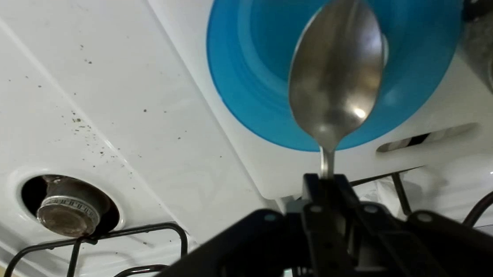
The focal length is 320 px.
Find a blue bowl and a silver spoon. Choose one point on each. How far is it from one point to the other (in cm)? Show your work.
Blue bowl: pixel (256, 27), depth ≈ 19.6 cm
Silver spoon: pixel (337, 65), depth ≈ 14.9 cm
Gap across the image ≈ 5.3 cm
Depth gap = 19.6 − 14.9 = 4.7 cm
Total distance = √(gap across the image² + depth gap²) = √(5.3² + 4.7²) = 7.1 cm
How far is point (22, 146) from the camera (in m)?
0.31
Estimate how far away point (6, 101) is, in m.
0.28
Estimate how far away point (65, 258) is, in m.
0.43
